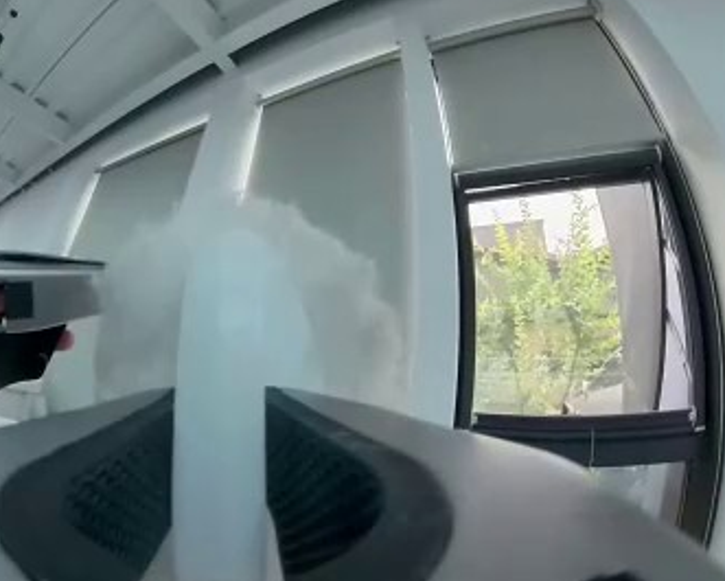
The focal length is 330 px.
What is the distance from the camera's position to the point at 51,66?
120.8cm

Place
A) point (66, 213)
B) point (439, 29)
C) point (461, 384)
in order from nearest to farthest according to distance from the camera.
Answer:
point (461, 384) → point (439, 29) → point (66, 213)

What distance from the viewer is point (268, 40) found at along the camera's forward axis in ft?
4.481

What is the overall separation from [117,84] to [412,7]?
1.926 meters

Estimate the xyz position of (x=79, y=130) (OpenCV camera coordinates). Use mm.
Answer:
(-2083, -1181, 1682)

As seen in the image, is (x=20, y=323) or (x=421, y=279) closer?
(x=20, y=323)

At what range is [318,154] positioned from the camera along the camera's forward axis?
4.190 feet

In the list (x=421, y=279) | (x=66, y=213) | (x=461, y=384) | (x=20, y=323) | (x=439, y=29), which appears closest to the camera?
(x=20, y=323)

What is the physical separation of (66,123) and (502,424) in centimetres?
335.7

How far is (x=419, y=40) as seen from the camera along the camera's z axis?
1.051 metres

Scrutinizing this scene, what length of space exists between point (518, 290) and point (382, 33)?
1101 mm

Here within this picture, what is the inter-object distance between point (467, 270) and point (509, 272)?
0.431 feet

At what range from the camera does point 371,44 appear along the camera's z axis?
1.233m

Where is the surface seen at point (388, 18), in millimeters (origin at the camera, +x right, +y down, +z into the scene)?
(195, -1063, 1121)

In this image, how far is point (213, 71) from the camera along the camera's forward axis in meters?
1.467

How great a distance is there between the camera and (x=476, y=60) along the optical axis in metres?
1.173

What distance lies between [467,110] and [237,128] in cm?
98.8

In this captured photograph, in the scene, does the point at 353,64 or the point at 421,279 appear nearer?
the point at 421,279

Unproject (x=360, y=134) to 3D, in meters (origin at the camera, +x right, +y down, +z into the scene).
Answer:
(0.020, -0.593, 1.231)

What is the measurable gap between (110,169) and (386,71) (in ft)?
7.101

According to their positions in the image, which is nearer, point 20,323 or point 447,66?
point 20,323

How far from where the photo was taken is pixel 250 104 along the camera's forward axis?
1.423 meters

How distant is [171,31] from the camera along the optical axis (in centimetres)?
124.7
